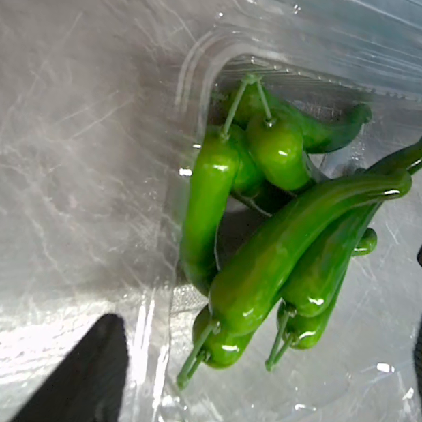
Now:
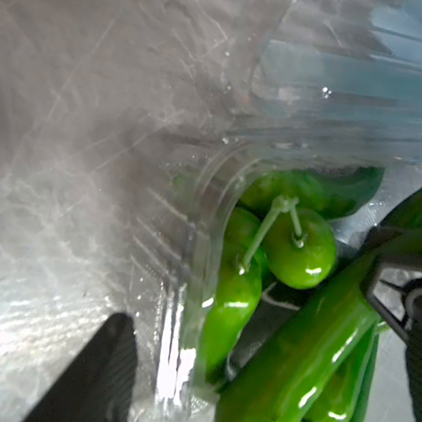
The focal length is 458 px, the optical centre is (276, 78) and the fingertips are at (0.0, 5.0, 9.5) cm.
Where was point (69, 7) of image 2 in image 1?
[43, 2]
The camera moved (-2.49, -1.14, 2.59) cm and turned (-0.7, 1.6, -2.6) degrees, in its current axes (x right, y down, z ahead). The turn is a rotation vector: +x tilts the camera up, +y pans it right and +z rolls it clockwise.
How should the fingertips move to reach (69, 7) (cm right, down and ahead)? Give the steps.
Match in image 1: (43, 2)
Lens distortion: small
Without the rotation = (43, 2) rotated by (0.7, -1.6, 2.6) degrees = (30, -16)
Disparity in x = 30 - 69 = -39 px
Pixels from centre = 30 - 276 = -246 px
Depth = (focal length × move right - pixels from centre × move ahead) / disparity = (458 × (-2.49) - (-246) × 2.59) / (-39) = (-1140.42 - (-637.14)) / (-39) = -503.28 / (-39) = 12.9 cm
Right of the camera = (x - centre x) × depth / focal length = (69 - 276) × 12.9 / 458 = -5.8 cm
Down from the camera = (y - centre y) × depth / focal length = (7 - 78) × 12.9 / 458 = -2.0 cm
From the fingertips = (right, down, depth) - fingertips = (-5.8, -2.0, 12.9) - (0.0, 5.0, 9.5) = (-5.8, -7.0, 3.4) cm
Between the fingers? no
